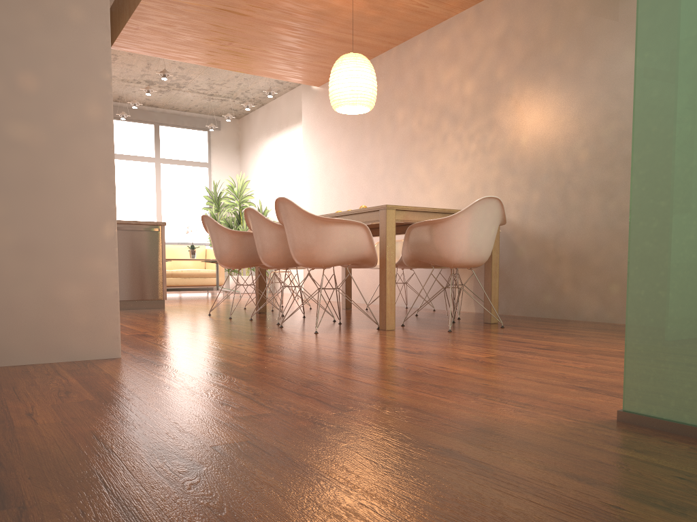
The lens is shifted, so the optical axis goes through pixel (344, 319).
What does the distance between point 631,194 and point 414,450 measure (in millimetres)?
846

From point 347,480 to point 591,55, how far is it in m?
4.45

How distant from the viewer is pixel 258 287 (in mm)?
5566

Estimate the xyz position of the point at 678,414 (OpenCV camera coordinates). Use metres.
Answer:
(0.79, 0.23, 1.43)

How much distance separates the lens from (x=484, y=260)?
4020 mm

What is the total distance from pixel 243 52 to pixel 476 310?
151 inches

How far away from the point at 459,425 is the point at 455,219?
8.22 ft

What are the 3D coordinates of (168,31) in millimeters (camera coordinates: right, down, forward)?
(-1762, -2893, 6032)

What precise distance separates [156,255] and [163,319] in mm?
1590

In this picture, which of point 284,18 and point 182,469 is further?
point 284,18

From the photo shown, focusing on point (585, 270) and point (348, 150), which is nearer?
point (585, 270)

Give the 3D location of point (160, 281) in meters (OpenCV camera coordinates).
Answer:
(-1.91, -0.40, 6.23)

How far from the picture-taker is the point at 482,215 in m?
3.84

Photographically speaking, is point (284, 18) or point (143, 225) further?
point (143, 225)

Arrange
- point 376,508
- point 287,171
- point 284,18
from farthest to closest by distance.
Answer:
point 287,171, point 284,18, point 376,508

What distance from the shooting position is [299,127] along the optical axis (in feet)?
32.3

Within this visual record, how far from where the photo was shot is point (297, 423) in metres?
1.53

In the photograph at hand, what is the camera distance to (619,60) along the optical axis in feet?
14.1

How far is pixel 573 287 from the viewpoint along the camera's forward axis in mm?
4695

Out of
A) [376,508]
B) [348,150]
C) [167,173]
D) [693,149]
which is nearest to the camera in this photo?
[376,508]

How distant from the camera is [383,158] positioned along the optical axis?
672 cm

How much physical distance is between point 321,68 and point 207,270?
13.2ft

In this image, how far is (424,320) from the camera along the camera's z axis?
4.71m
